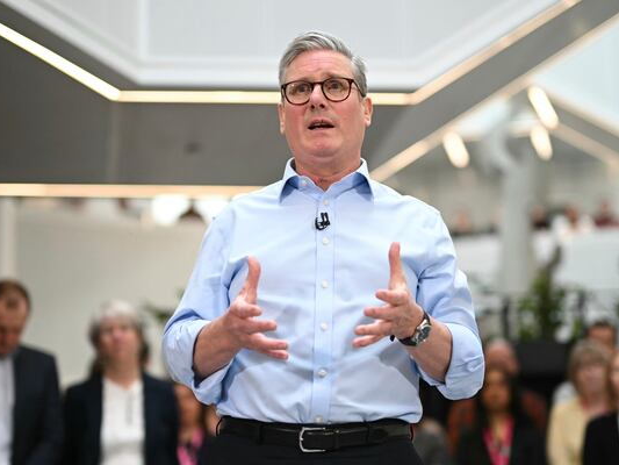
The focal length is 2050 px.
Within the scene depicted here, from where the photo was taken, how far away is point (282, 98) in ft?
14.8

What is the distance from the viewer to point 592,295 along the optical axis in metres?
19.4

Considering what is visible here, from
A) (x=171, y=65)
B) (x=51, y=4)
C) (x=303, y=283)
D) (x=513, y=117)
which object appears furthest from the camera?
(x=513, y=117)

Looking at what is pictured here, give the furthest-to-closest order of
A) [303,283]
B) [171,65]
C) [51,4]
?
[171,65] → [51,4] → [303,283]

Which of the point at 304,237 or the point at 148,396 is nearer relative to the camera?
the point at 304,237

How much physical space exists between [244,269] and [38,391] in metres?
4.39

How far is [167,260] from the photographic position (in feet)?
91.9

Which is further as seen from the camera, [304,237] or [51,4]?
[51,4]

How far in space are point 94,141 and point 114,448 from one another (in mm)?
1459

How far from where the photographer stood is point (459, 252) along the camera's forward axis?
33822mm

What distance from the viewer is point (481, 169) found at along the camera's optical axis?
32.3m

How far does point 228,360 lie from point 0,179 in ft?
12.3

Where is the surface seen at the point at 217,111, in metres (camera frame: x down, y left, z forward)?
(-0.51, 0.38, 8.54)

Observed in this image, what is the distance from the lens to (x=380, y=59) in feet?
26.6

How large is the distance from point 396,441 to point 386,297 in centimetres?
62

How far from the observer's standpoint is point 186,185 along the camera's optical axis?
9.43m

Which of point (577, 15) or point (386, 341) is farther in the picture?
point (577, 15)

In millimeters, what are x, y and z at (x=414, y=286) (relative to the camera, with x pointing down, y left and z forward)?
(114, -222, 4339)

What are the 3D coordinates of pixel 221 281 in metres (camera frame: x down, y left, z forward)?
(0.11, 0.19, 4.40)

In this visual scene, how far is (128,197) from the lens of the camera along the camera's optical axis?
9609 mm

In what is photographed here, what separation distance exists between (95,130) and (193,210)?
18354mm

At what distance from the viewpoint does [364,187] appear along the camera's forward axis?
179 inches

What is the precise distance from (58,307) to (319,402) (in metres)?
20.1
